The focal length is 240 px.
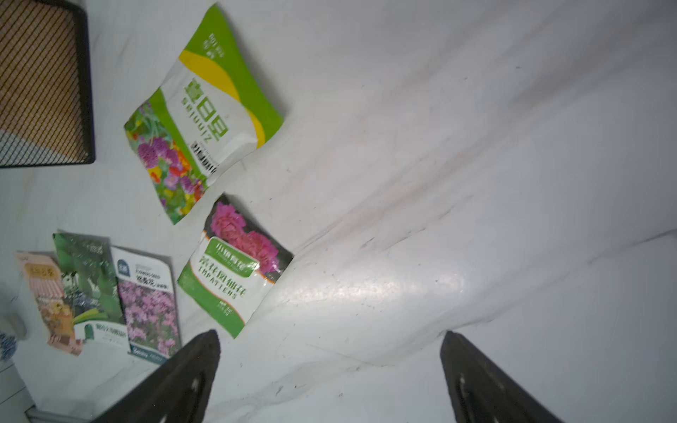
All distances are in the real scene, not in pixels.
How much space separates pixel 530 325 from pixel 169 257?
15.55 inches

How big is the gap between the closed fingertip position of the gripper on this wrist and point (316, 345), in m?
0.196

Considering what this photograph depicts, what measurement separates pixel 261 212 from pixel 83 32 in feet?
0.887

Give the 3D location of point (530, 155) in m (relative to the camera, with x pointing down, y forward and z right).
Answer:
(-0.039, 0.176, 0.148)

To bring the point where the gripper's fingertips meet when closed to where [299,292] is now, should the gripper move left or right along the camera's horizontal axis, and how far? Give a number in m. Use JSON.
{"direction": "left", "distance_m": 0.035}

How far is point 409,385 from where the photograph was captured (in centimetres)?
24.7

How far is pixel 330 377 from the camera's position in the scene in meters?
0.273

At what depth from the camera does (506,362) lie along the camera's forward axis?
0.703ft

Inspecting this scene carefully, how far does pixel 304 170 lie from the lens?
0.228m

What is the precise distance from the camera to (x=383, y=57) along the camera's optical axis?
189mm

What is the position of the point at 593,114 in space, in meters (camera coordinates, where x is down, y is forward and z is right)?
(-0.062, 0.161, 0.179)

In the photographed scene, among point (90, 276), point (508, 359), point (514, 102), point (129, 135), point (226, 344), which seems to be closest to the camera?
point (514, 102)

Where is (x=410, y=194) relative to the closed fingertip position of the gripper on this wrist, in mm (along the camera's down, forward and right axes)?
(-65, 110, 68)

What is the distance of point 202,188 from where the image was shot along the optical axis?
0.833ft

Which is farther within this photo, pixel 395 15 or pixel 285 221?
pixel 285 221

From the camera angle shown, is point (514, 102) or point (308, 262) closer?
point (514, 102)

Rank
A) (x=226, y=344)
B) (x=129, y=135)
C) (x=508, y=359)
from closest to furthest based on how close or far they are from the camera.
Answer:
(x=508, y=359) → (x=129, y=135) → (x=226, y=344)

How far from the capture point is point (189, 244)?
293mm

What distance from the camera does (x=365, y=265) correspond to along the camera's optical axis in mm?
231

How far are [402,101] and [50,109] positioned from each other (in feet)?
1.261

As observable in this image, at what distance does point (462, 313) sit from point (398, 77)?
0.651 ft

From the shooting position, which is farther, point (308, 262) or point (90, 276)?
point (90, 276)

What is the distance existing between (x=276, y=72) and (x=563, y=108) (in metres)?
0.223

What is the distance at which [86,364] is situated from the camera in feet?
1.386

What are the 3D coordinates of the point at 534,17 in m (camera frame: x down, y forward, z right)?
(-0.122, 0.159, 0.137)

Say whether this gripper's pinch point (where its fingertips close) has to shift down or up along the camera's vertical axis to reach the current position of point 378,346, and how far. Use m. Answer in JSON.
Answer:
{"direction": "down", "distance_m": 0.080}

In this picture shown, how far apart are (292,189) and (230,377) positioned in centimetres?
26.5
